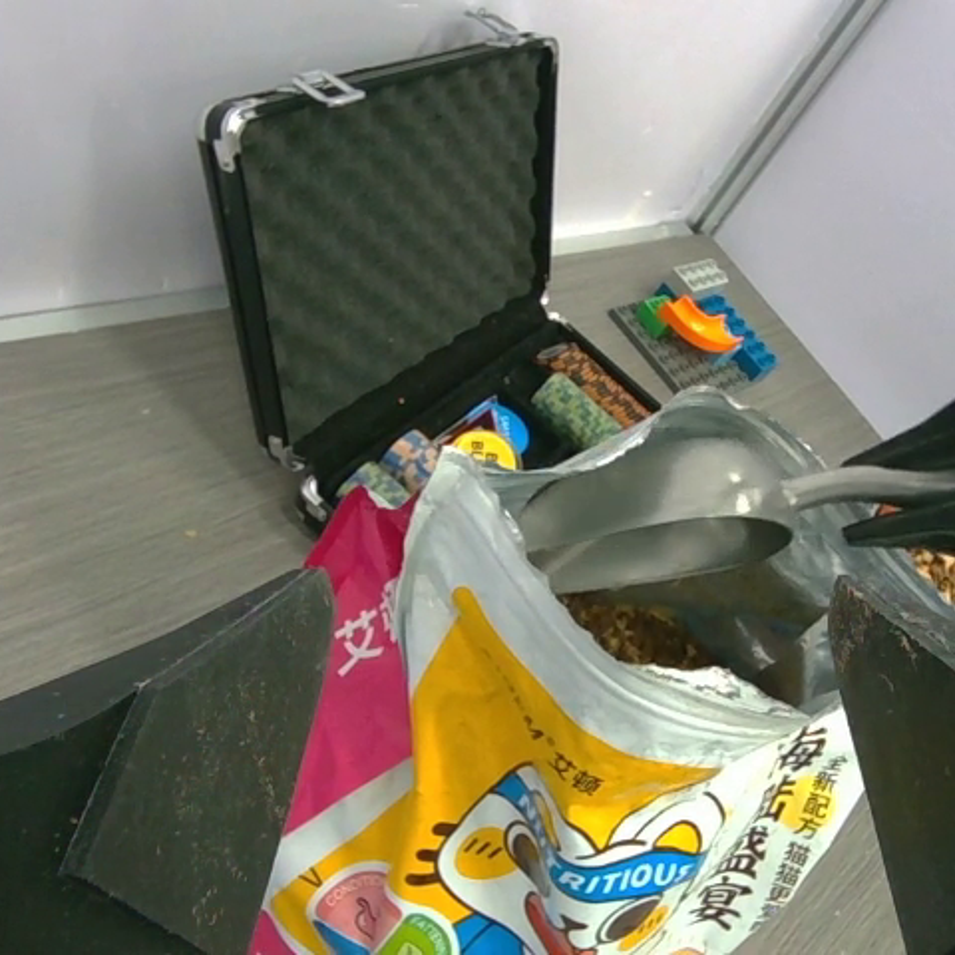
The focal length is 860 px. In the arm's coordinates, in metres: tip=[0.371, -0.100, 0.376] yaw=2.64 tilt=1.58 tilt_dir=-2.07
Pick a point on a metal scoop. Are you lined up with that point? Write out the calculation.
Metal scoop: pixel (683, 512)
Going straight down, the gripper lands at: (303, 915)
Gap right in the image ≈ 0.080 m
Gap up in the image ≈ 0.104 m
Image right, in the arm's axes = (cos(yaw), sin(yaw)) = (cos(2.64), sin(2.64)) = (-0.877, 0.481)
Image up, in the arm's axes = (-sin(yaw), cos(yaw)) = (-0.481, -0.877)
Move = gap right × image right + gap up × image up = 0.080 × (-0.877, 0.481) + 0.104 × (-0.481, -0.877) = (-0.120, -0.053) m
Goal = tip + move = (0.371, -0.100) + (-0.120, -0.053) = (0.251, -0.153) m
Distance to move = √((-0.120)² + (-0.053)²) = 0.131 m
Lined up (within 0.02 m)? 0.131 ≥ 0.02, so no
